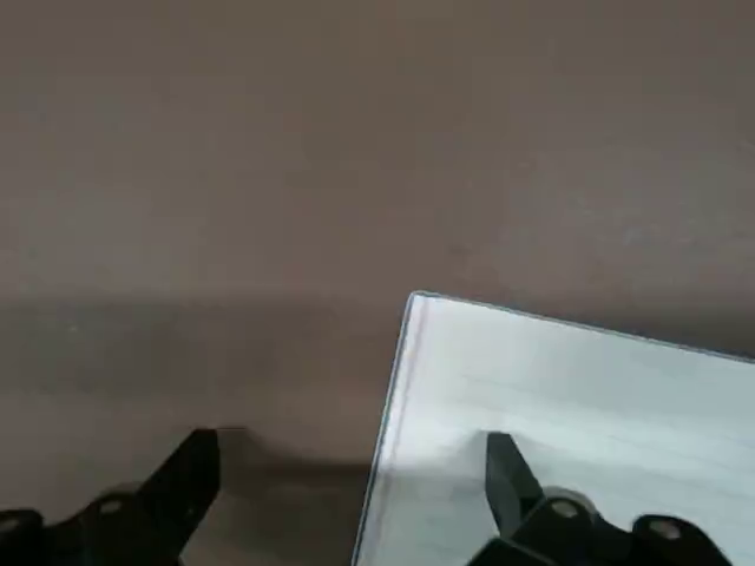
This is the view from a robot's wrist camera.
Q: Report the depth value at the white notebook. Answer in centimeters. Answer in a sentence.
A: Along the camera's viewing axis, the white notebook is 13.8 centimetres out.
